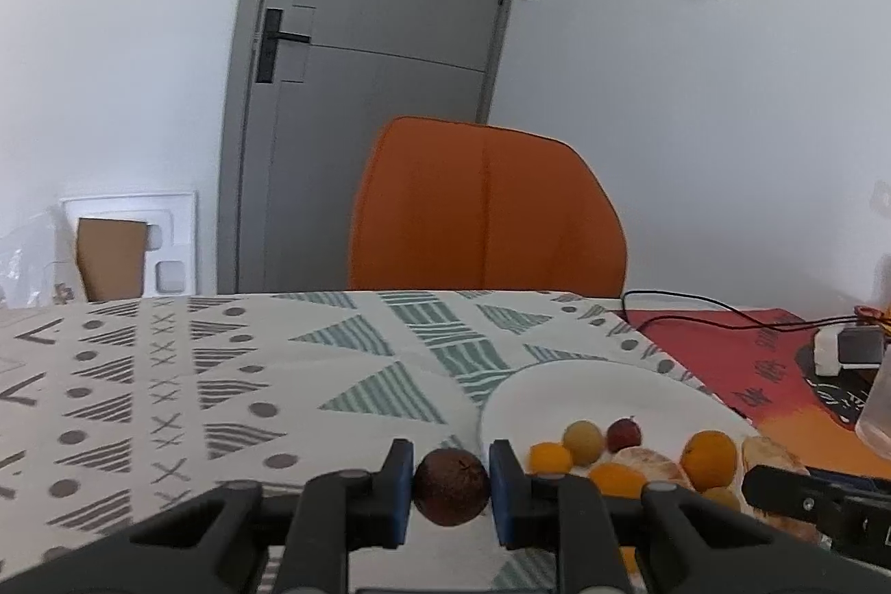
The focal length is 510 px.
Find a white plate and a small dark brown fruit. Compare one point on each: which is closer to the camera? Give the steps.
White plate: at (597, 401), depth ≈ 33.5 cm
Small dark brown fruit: at (450, 496), depth ≈ 12.7 cm
Compare the depths: 12.7 < 33.5
Closer to the camera: small dark brown fruit
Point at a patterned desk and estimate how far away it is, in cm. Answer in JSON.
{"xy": [186, 380], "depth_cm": 30.1}
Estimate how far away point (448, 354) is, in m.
0.394
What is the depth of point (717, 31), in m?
0.816
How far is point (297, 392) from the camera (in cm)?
31.5
